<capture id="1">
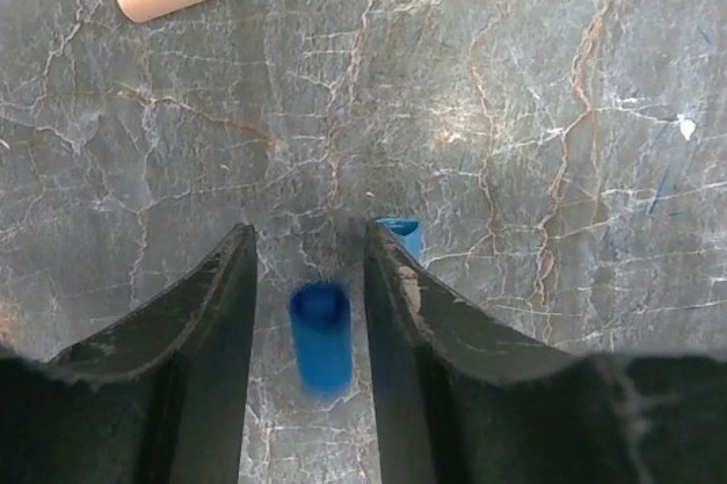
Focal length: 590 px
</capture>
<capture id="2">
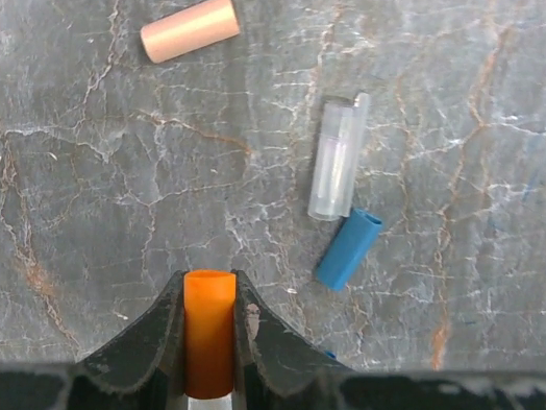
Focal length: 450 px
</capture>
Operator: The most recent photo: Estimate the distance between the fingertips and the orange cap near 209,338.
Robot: 1.6 in
